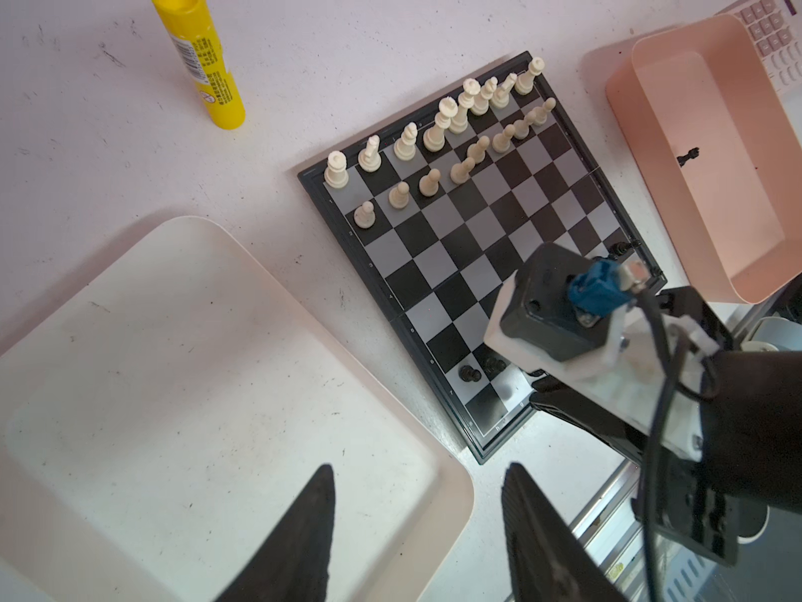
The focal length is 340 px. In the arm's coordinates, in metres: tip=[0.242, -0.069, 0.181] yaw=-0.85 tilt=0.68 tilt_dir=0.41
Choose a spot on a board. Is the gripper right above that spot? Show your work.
Board: pixel (435, 258)
Where the gripper would land: (360, 408)
Gap right in the picture ≈ 0.057 m
Gap up in the picture ≈ 0.109 m
Picture right, in the arm's axes = (cos(yaw), sin(yaw)) = (cos(-0.85), sin(-0.85)) = (0.660, -0.751)
Picture up, in the arm's axes = (-sin(yaw), cos(yaw)) = (0.751, 0.660)
Move = gap right * picture right + gap up * picture up = 0.057 * (0.660, -0.751) + 0.109 * (0.751, 0.660) = (0.119, 0.029) m
New position = tip + move = (0.242, -0.069) + (0.119, 0.029) = (0.361, -0.040) m
Distance to move = sqrt(0.119^2 + 0.029^2) = 0.122 m
Lined up (within 0.02 m)? 0.122 >= 0.02, so no
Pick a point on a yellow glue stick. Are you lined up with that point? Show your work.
Yellow glue stick: pixel (208, 51)
Where the gripper would land: (360, 408)
Gap right in the picture ≈ -0.099 m
Gap up in the picture ≈ 0.201 m
Picture right, in the arm's axes = (cos(yaw), sin(yaw)) = (cos(-0.85), sin(-0.85)) = (0.660, -0.751)
Picture up, in the arm's axes = (-sin(yaw), cos(yaw)) = (0.751, 0.660)
Move = gap right * picture right + gap up * picture up = -0.099 * (0.660, -0.751) + 0.201 * (0.751, 0.660) = (0.086, 0.207) m
New position = tip + move = (0.242, -0.069) + (0.086, 0.207) = (0.328, 0.138) m
Distance to move = sqrt(0.086^2 + 0.207^2) = 0.224 m
Lined up (within 0.02 m)? 0.224 >= 0.02, so no
